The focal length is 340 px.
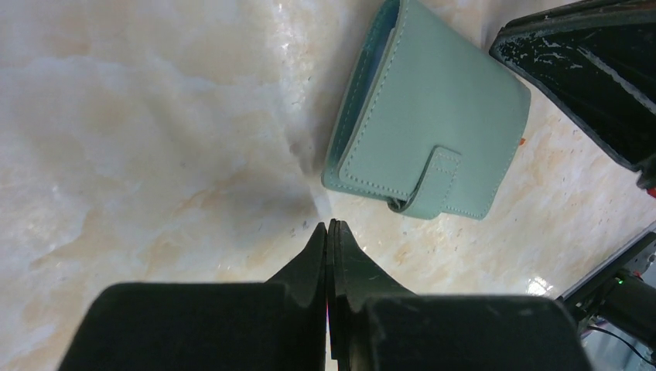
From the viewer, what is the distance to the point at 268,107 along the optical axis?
0.412ft

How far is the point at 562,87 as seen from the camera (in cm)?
14.6

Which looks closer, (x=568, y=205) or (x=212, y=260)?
(x=212, y=260)

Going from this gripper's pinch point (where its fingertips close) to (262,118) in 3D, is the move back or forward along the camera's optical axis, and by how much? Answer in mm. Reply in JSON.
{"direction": "back", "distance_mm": 23}

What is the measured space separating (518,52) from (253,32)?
117 millimetres

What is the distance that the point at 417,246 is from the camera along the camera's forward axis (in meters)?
0.207

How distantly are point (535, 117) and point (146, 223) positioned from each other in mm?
222

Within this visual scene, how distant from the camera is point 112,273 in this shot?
4.88 inches

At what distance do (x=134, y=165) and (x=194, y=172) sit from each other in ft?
0.064

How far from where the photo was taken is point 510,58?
154 mm

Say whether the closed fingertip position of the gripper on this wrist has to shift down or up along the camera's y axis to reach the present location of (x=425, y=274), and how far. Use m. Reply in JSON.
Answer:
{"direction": "down", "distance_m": 0.041}

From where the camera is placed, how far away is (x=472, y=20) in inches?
6.05

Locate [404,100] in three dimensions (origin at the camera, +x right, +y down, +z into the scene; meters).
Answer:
(0.027, -0.032, 0.126)

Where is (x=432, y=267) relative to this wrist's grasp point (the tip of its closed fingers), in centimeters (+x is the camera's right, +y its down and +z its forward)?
(6.7, 3.5, 7.5)

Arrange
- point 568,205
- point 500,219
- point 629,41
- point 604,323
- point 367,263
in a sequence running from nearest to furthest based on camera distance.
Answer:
point 367,263 < point 629,41 < point 500,219 < point 568,205 < point 604,323

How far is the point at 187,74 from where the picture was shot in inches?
4.27

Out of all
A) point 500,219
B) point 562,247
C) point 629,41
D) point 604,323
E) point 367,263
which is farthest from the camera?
point 604,323

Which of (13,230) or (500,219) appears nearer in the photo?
(13,230)

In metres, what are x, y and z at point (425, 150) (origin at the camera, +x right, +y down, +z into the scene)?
(0.039, -0.015, 0.141)

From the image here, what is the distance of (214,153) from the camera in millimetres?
123

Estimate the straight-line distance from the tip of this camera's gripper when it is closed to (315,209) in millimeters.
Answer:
14

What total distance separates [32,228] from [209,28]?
85 millimetres

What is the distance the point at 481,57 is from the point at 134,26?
13.2 centimetres

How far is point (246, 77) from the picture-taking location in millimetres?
118

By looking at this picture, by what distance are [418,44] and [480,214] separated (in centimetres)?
10.1

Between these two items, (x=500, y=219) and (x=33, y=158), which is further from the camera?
(x=500, y=219)

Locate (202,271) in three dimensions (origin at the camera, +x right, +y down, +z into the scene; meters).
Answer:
(-0.056, 0.037, 0.142)
